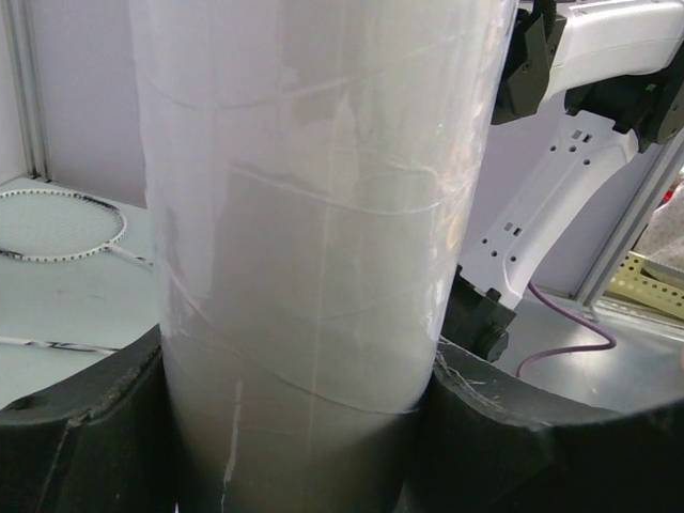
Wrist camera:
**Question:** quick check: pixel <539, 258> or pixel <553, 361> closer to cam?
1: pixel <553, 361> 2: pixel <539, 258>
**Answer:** 2

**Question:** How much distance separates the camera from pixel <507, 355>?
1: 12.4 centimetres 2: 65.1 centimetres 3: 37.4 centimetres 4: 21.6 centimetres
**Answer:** 2

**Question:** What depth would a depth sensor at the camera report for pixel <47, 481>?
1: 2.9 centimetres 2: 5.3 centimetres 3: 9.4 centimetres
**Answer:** 2

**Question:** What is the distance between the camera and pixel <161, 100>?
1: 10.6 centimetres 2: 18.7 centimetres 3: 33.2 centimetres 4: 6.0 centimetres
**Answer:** 4

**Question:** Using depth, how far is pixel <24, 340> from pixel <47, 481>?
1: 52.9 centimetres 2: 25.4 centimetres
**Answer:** 1

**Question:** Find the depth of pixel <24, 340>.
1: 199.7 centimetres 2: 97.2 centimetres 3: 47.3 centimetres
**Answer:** 3

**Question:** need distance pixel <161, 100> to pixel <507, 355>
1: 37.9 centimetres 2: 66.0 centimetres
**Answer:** 2

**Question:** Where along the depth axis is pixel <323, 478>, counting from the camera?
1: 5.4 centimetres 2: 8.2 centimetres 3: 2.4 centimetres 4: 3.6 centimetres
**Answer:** 2

